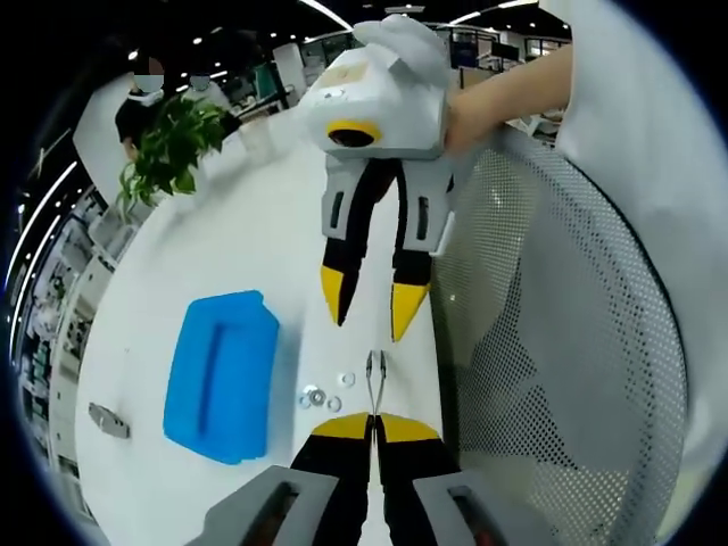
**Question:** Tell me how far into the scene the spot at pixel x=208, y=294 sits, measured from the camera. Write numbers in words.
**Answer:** thirty-one centimetres

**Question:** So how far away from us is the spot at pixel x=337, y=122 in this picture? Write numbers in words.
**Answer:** eight centimetres

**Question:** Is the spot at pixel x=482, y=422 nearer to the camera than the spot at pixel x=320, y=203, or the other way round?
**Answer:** the spot at pixel x=482, y=422

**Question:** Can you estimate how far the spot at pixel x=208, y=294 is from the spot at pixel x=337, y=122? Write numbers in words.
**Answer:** thirty-four centimetres

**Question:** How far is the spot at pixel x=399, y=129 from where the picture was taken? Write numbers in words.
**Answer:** nine centimetres

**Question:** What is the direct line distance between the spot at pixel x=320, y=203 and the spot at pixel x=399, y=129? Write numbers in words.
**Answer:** thirty-one centimetres

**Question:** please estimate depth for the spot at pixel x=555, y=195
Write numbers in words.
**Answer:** fourteen centimetres

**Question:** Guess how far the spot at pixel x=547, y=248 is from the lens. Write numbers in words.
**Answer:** fifteen centimetres

